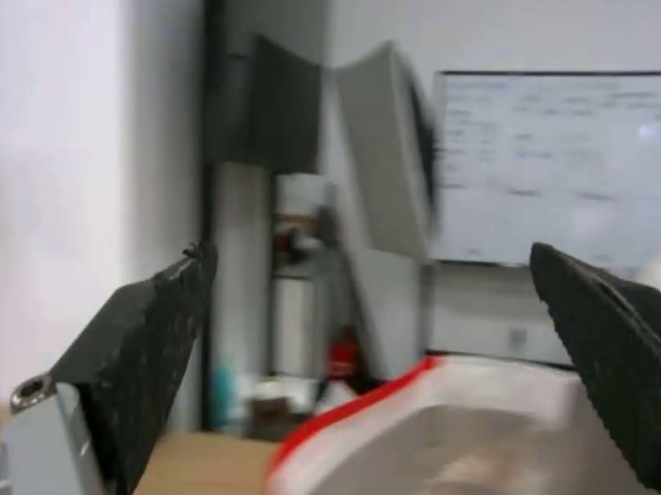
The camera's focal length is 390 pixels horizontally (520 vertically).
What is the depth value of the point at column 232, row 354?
115.1 cm

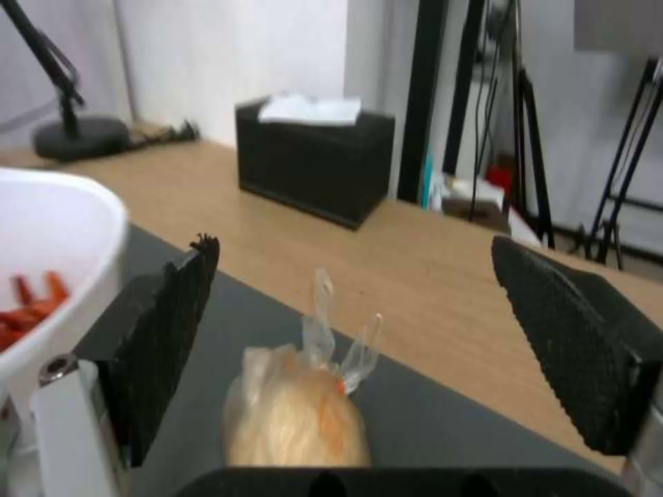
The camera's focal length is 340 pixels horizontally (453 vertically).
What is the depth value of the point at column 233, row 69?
58.3 cm

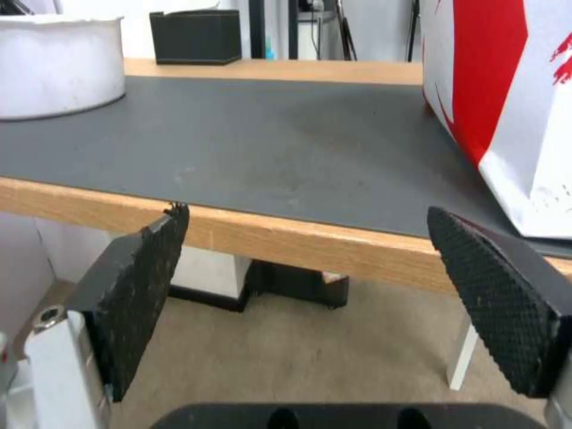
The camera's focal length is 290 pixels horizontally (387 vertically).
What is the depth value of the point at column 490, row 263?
8.9 cm

